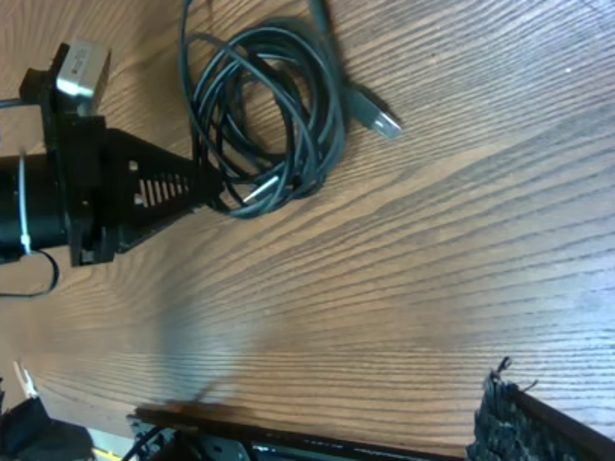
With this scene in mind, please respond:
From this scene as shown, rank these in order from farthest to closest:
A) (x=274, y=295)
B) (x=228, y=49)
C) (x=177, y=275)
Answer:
(x=177, y=275) → (x=274, y=295) → (x=228, y=49)

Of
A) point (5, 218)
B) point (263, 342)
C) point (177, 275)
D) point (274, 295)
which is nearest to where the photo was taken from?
point (5, 218)

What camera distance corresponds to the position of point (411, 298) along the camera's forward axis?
33.3cm

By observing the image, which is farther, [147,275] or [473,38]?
[147,275]

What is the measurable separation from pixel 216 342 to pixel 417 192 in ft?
0.89

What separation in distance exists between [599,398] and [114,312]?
496 millimetres

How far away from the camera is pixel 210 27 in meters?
0.34

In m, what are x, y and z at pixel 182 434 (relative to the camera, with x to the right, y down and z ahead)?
(-0.139, 0.226, 0.529)

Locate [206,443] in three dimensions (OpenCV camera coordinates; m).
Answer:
(-0.108, 0.226, 0.511)

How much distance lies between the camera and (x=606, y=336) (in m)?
0.27

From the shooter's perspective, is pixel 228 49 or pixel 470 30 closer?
pixel 470 30

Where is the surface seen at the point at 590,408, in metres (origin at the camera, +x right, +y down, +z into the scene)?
(0.155, 0.099, 0.294)

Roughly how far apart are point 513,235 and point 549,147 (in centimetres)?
5.1

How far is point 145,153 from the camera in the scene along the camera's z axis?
0.28 meters

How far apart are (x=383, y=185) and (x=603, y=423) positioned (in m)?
0.18

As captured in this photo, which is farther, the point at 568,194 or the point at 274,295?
the point at 274,295

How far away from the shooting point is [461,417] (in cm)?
34.5

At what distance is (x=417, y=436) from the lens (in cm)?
37.5

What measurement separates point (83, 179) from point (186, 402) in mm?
392

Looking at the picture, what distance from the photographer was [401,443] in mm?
386

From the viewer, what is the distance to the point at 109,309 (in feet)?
1.94

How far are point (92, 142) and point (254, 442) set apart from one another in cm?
34.3

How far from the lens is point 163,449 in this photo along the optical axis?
512 millimetres
